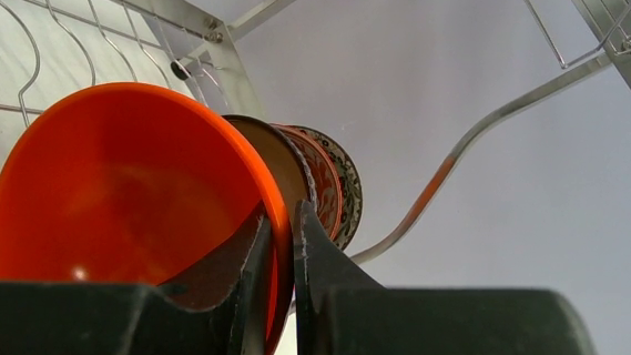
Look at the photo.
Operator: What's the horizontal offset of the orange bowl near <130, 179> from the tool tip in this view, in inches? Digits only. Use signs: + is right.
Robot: -2.4
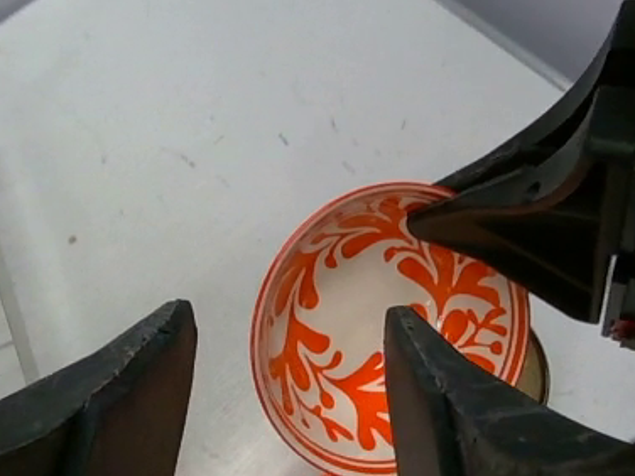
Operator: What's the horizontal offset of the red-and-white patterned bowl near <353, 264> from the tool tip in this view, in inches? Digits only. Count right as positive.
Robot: +0.9
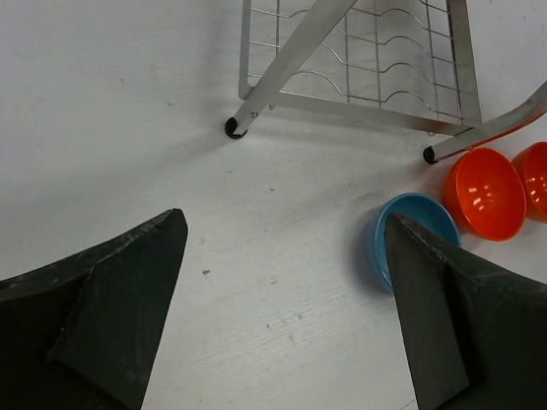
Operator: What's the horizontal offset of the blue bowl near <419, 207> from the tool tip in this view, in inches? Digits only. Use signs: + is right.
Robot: +5.7
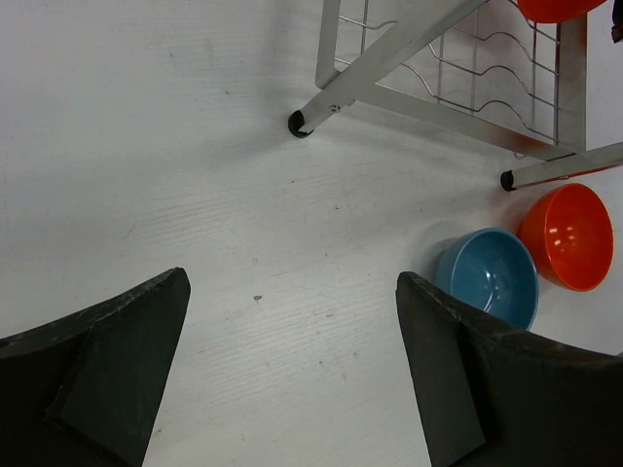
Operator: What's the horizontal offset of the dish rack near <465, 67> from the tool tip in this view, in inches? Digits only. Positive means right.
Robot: +7.1
